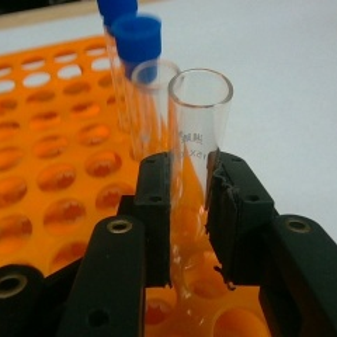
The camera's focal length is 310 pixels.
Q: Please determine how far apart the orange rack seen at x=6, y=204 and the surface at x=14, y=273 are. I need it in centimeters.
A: About 9.2 centimeters.
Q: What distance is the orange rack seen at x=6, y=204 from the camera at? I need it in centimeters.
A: Maybe 14.1 centimeters.
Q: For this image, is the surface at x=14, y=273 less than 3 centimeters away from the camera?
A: no
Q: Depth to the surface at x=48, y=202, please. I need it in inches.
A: 5.3 inches from the camera.
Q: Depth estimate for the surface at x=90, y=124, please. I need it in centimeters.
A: 16.8 centimeters or so.
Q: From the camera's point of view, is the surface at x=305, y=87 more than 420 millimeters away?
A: no
